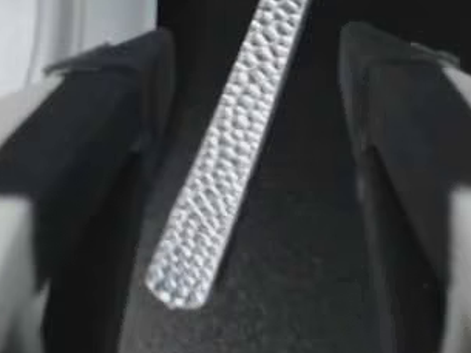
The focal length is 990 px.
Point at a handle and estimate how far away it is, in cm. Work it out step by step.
Pixel: (192, 247)
Opposite edges: (232, 69), (281, 88)
Size in the image = √((281 - 232)² + (88 - 69)²) = 53 px
Real size ≈ 1.2 cm
Depth = focal length × real size / size in the image = 990 × 1.2 / 53 = 22.4 cm
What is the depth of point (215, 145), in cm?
23.3
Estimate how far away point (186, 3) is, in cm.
22.7
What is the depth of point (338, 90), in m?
0.223
